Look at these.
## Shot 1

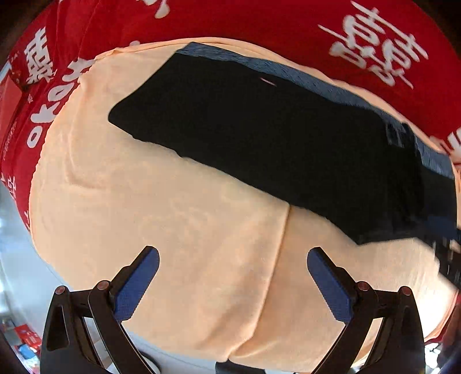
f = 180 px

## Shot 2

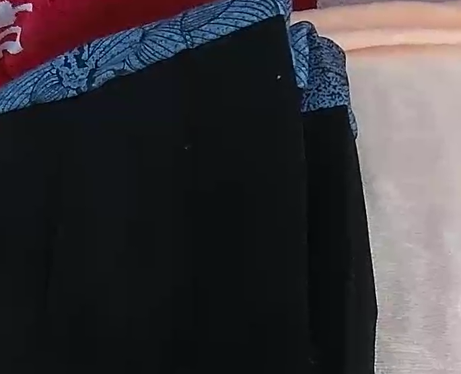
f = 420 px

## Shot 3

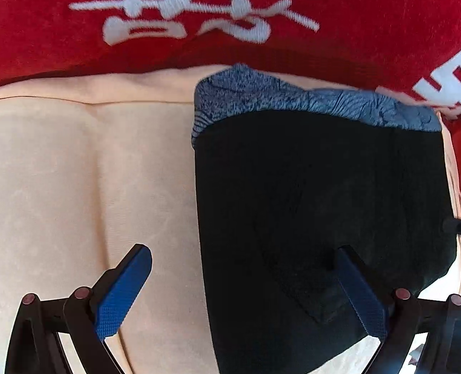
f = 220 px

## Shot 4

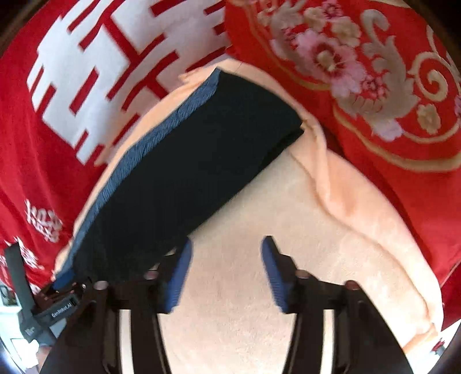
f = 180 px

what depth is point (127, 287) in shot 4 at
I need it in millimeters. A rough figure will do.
68

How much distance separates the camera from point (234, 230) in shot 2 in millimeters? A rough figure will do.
161

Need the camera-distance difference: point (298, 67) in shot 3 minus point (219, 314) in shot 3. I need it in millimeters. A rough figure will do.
85

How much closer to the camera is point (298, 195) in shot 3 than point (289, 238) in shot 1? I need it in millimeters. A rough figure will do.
73

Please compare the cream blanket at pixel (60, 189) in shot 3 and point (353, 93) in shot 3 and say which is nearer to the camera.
point (353, 93) in shot 3

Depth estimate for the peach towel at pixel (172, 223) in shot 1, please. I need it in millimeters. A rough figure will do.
174

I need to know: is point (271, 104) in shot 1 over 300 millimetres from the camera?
No

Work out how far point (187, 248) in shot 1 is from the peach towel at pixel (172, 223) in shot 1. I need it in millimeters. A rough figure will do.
29

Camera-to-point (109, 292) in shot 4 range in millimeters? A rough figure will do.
63

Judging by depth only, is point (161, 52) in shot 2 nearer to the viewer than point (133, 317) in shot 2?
No

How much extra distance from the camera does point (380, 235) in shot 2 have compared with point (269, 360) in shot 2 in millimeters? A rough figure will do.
46

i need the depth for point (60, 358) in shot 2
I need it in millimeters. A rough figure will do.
168

